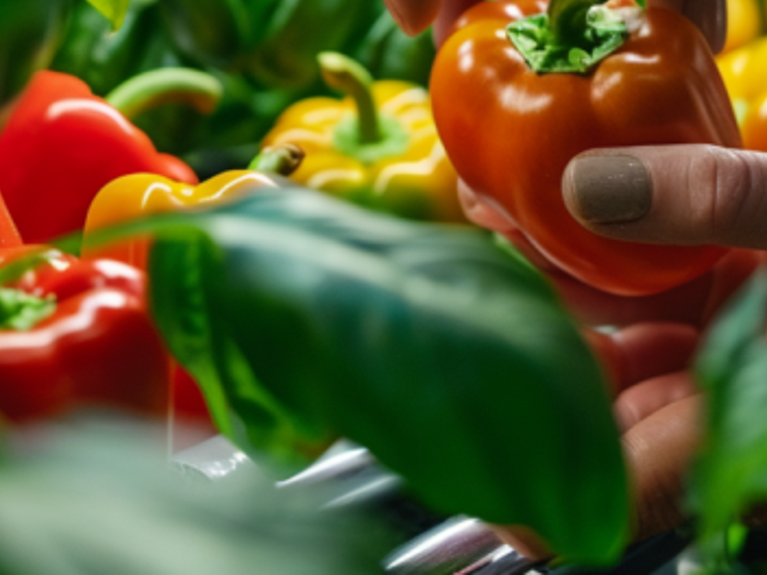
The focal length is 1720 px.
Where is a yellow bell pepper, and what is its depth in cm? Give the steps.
Pixel: (371, 144)
Edge pixels: (301, 101), (460, 205)
Apparent span = √((460 − 301)² + (205 − 101)²) = 190 px
True span ≈ 5.5 cm
Distance = focal length × true span ÷ apparent span = 1720 × 5.5 ÷ 190 = 49.8 cm
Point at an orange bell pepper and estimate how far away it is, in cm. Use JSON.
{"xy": [574, 107], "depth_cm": 40.4}
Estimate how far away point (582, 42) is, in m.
0.418
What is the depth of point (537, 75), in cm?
41.2
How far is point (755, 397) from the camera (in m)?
0.201
